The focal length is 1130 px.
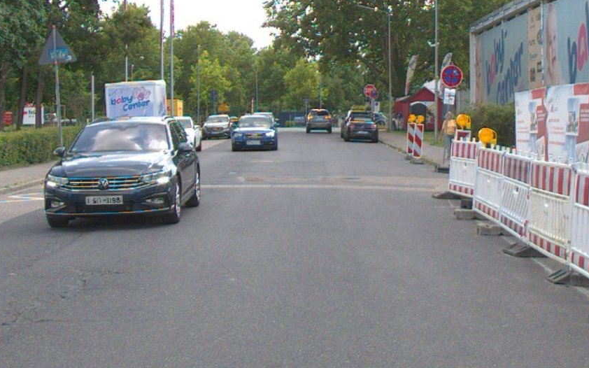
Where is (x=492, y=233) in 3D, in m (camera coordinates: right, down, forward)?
(2.66, 0.63, 15.09)

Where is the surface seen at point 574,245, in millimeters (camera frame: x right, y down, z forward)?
(2718, 572, 10893)

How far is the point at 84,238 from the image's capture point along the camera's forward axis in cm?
1464

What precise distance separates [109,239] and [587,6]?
115ft

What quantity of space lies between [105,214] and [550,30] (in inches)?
1586

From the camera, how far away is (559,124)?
63.5 feet

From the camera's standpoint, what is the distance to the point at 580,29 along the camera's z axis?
46729 millimetres

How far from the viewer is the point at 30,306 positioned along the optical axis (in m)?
9.43

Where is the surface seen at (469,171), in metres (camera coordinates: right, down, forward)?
(3.17, -0.22, 20.28)

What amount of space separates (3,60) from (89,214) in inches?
1639

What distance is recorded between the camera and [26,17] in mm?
53334

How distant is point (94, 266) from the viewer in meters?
11.8

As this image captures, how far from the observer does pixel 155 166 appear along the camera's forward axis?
626 inches

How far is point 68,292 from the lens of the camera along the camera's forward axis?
10205mm

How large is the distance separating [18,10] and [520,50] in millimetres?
26305

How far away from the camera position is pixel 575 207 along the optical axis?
10922 mm
